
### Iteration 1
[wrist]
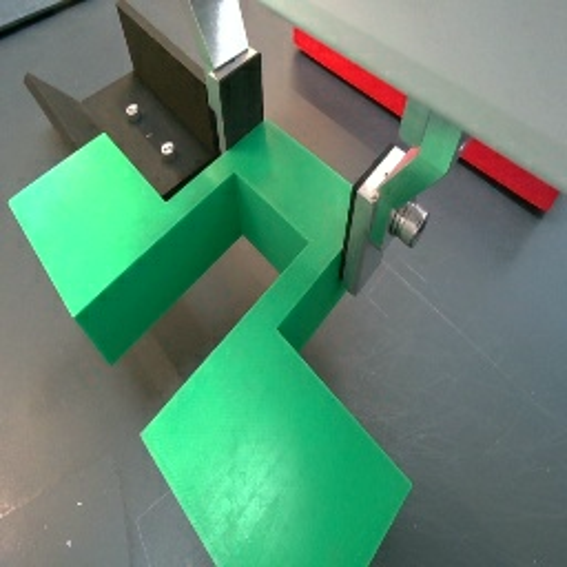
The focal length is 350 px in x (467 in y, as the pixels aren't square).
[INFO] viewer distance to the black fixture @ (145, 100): 28.1 cm.
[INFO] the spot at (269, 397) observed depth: 10.8 cm.
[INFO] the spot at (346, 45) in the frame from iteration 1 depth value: 7.6 cm.

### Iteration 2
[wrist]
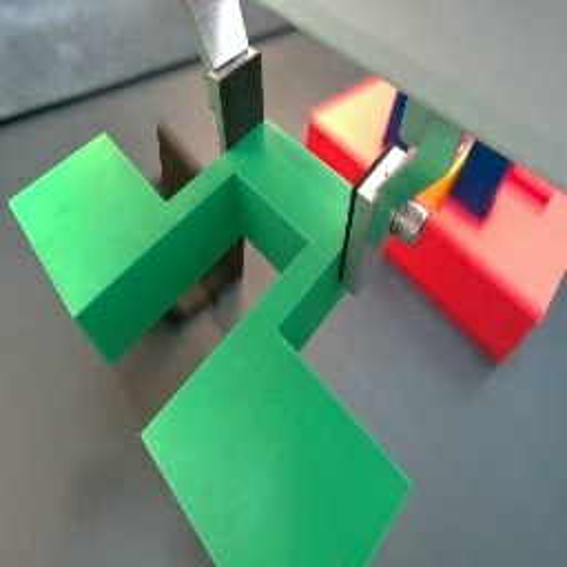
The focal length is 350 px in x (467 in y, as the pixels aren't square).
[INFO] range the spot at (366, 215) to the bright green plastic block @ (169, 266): 8.4 cm.
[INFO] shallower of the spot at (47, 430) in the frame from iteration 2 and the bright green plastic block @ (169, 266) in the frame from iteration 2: The bright green plastic block @ (169, 266) in the frame from iteration 2.
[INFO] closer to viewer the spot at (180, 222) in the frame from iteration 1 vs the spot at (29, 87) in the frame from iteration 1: The spot at (180, 222) in the frame from iteration 1.
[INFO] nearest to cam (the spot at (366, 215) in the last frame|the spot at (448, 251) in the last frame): The spot at (366, 215) in the last frame.
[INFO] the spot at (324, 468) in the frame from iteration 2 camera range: 9.7 cm.
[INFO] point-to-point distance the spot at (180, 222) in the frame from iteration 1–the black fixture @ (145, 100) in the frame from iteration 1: 18.0 cm.
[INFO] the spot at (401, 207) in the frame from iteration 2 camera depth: 11.4 cm.
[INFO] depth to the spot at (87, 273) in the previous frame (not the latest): 13.2 cm.
